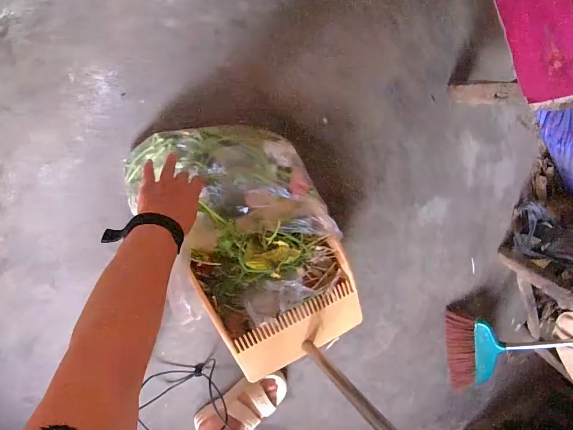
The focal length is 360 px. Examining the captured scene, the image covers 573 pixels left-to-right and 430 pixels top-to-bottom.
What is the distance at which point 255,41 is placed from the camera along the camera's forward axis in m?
0.663

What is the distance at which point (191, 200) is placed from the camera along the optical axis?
475 mm

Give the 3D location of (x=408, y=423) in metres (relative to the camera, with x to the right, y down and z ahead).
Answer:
(0.395, 0.610, 0.917)

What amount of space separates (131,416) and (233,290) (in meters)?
0.370

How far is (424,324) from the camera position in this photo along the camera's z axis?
90.1 centimetres

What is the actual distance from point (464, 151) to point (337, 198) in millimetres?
352

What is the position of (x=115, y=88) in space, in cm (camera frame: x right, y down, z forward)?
(-31.2, -25.5, 59.9)

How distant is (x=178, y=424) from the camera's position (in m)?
0.770

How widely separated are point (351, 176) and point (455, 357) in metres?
0.627

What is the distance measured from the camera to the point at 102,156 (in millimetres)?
631

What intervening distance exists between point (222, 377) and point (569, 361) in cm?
95.0

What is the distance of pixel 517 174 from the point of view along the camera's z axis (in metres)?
0.866

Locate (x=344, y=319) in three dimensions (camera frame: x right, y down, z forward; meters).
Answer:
(0.107, 0.187, 0.627)

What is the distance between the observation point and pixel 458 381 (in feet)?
3.069

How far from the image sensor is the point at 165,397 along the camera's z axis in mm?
782

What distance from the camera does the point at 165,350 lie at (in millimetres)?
724
